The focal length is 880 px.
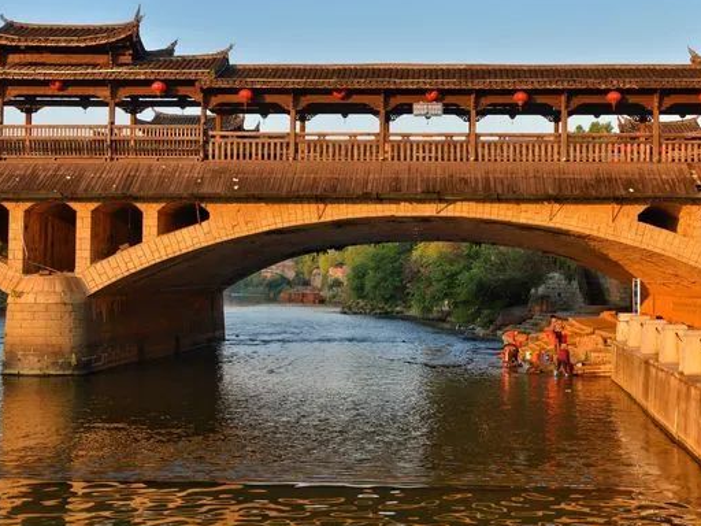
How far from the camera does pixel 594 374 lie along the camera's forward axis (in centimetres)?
3144

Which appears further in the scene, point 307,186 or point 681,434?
point 307,186

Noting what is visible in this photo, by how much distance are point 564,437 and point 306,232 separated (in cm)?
1598

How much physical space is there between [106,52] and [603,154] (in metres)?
18.5

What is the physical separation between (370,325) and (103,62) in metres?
34.9

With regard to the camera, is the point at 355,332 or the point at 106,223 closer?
the point at 106,223

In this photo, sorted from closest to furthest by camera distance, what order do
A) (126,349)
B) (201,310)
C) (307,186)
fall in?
(307,186) < (126,349) < (201,310)

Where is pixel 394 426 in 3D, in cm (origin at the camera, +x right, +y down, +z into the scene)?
(111, 404, 2187)

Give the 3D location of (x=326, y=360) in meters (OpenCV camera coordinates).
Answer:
(-1.02, 4.22, 38.20)

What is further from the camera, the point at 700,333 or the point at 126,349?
the point at 126,349

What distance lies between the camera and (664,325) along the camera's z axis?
21.3 metres

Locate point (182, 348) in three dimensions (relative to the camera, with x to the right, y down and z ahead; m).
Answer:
(-7.81, 3.98, 41.59)

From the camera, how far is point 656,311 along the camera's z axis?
3698 cm

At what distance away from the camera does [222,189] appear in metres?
29.5

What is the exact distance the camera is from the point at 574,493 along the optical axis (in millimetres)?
15068

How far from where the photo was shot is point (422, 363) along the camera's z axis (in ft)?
121

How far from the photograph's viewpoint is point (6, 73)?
31.4 metres

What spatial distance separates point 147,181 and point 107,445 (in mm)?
12448

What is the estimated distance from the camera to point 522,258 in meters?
56.4

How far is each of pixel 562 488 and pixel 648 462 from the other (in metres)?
2.72

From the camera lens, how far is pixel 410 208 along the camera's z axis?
29611 mm

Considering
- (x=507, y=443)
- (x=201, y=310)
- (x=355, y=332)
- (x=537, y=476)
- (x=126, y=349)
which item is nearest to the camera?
(x=537, y=476)

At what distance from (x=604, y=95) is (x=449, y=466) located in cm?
1776
